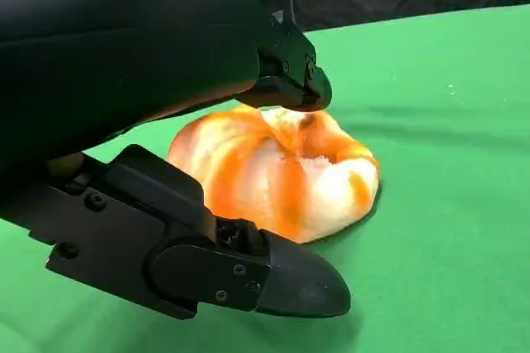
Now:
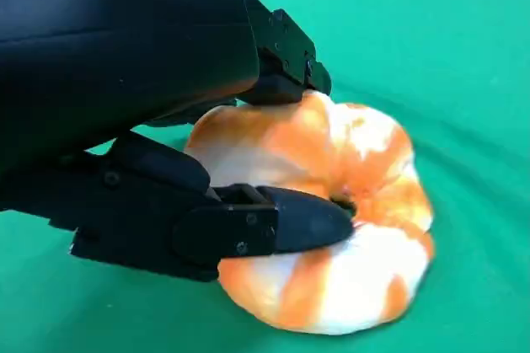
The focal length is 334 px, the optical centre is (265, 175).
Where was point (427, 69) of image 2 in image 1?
[360, 87]
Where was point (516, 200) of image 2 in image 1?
[452, 136]
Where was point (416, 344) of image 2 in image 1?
[417, 229]
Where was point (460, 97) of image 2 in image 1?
[390, 95]
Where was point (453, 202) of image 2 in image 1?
[409, 149]
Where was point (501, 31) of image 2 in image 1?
[404, 56]
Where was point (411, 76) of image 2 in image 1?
[350, 94]
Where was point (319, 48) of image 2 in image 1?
hidden
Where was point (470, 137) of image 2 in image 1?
[406, 113]
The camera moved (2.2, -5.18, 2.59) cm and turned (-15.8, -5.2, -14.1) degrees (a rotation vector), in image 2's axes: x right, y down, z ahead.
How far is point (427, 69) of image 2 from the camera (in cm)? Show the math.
Match in image 1: (360, 87)
Lens distortion: small
Corrected for the turn = (360, 87) rotated by (15.8, 5.2, 14.1) degrees = (441, 9)
Shift in y = 9 - 69 = -60 px
Pixels from centre = 9 - 175 = -166 px
Depth = (focal length × move down - pixels from centre × move ahead) / shift = (334 × (-5.18) - (-166) × 2.59) / (-60) = (-1730.12 - (-429.94)) / (-60) = -1300.18 / (-60) = 21.7 cm
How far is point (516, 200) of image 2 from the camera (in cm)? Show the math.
Match in image 1: (452, 136)
Lens distortion: small
Corrected for the turn = (452, 136) rotated by (15.8, 5.2, 14.1) degrees = (522, 91)
Shift in y = 91 - 200 = -109 px
Pixels from centre = 91 - 175 = -84 px
Depth = (focal length × move down - pixels from centre × move ahead) / shift = (334 × (-5.18) - (-84) × 2.59) / (-109) = (-1730.12 - (-217.56)) / (-109) = -1512.56 / (-109) = 13.9 cm
